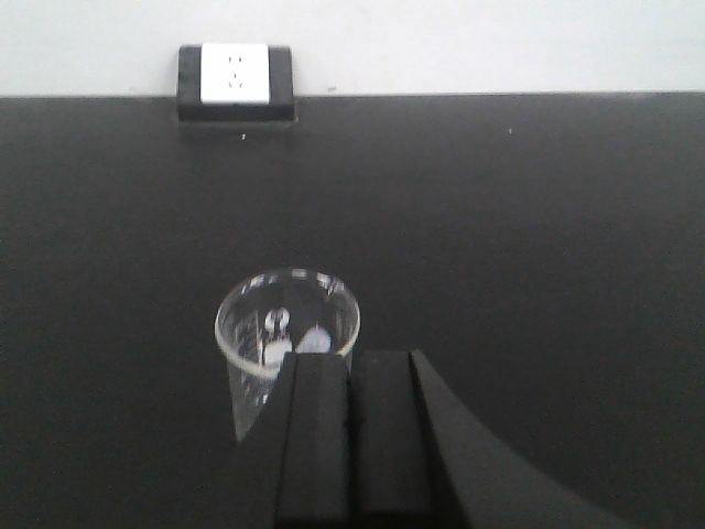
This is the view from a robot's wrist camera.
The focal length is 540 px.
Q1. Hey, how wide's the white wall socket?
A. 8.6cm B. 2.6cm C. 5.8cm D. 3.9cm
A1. A

